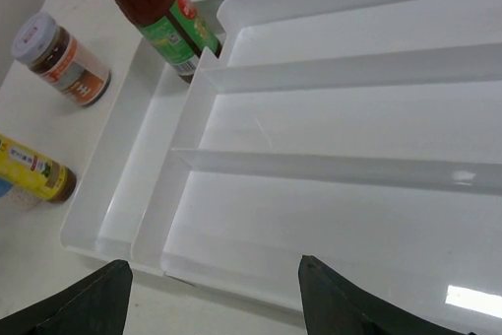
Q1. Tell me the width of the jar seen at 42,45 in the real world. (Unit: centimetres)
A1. 5.6 cm.

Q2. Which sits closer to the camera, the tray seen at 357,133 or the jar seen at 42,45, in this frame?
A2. The tray.

